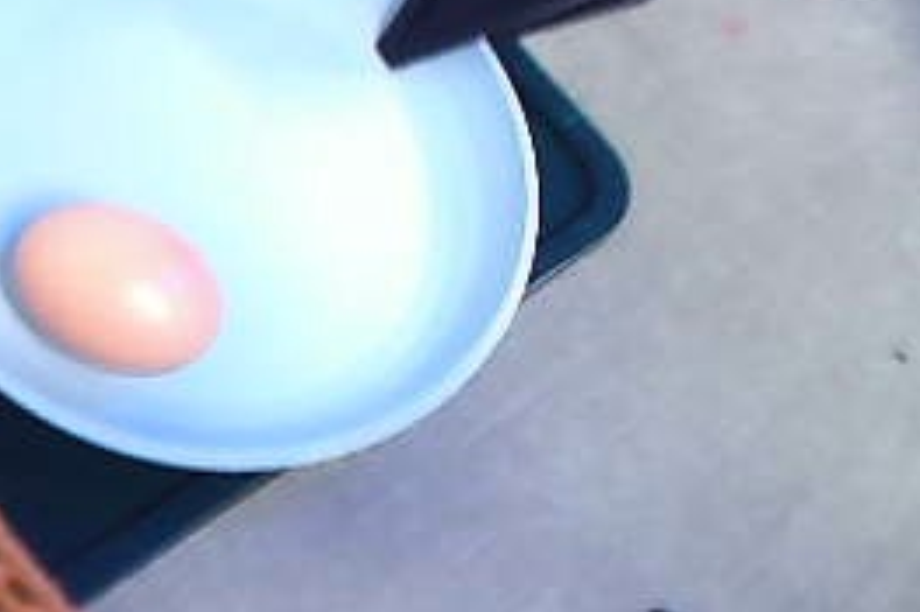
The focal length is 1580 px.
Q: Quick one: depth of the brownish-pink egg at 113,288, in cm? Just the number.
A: 43.9
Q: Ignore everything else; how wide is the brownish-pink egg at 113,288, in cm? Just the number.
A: 6.3
